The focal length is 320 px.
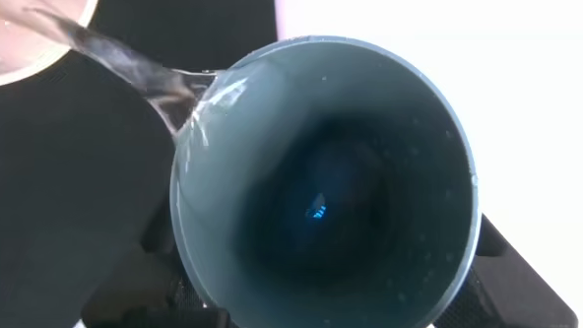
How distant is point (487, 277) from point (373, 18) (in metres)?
0.393

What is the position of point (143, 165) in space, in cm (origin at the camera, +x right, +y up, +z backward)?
(-15.0, -0.2, -32.1)

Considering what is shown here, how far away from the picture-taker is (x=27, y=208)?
234 millimetres

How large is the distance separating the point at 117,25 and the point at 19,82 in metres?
0.076

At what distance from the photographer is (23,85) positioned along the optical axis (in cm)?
19.6

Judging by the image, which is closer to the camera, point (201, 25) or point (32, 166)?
point (32, 166)

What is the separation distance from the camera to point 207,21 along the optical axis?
312 mm

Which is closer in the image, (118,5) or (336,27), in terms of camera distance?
(118,5)

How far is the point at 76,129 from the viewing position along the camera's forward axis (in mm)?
241

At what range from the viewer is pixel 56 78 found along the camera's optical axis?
211 millimetres

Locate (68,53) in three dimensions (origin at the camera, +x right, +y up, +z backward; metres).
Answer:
(-0.149, 0.074, -0.211)

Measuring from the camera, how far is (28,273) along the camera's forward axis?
0.254 meters

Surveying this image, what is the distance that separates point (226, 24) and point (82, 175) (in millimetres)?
206

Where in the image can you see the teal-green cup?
(329, 185)

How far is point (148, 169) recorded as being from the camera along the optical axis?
1.080 ft

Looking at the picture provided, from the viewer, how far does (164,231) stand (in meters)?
0.085

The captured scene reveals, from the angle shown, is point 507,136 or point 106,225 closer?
point 106,225

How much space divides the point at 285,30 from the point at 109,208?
305 millimetres
